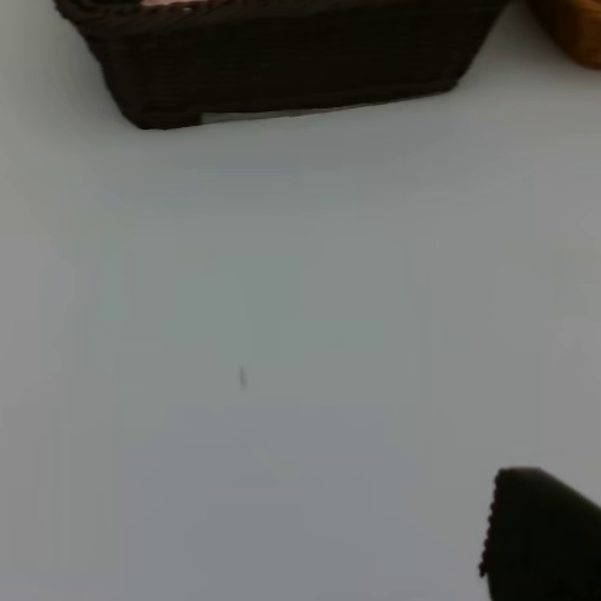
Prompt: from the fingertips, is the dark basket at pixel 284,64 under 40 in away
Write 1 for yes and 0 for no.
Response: 1

